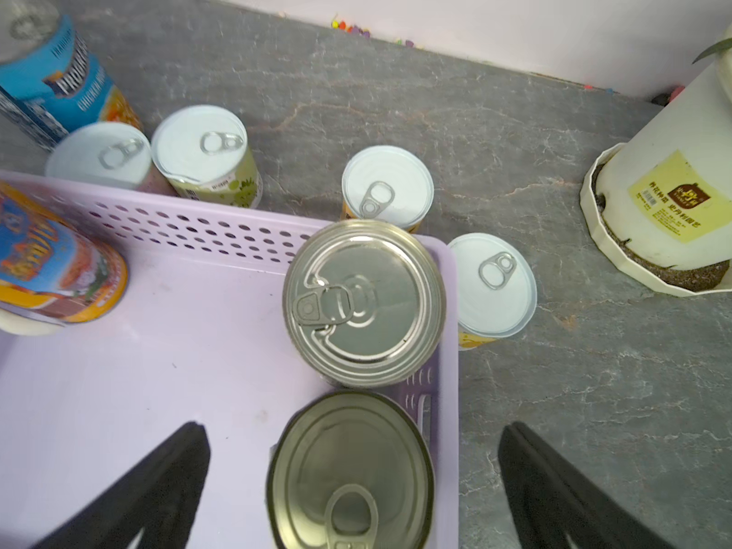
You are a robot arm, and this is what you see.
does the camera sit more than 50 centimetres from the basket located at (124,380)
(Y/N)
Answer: N
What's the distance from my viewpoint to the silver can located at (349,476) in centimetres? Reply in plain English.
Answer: From the lens, the silver can located at (349,476) is about 13.6 centimetres away.
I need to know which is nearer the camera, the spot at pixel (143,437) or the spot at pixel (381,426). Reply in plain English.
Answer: The nearer to the camera, of the spot at pixel (143,437) and the spot at pixel (381,426), is the spot at pixel (381,426).
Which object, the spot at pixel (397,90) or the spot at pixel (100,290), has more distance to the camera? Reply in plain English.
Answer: Between the spot at pixel (397,90) and the spot at pixel (100,290), the more distant from the lens is the spot at pixel (397,90).
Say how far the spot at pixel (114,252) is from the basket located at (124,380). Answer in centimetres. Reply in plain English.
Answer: The distance separating the spot at pixel (114,252) and the basket located at (124,380) is roughly 9.6 centimetres.
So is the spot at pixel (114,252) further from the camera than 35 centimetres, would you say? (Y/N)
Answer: N
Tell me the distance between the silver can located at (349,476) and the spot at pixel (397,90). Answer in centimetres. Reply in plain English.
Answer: The distance separating the silver can located at (349,476) and the spot at pixel (397,90) is roughly 37.4 centimetres.
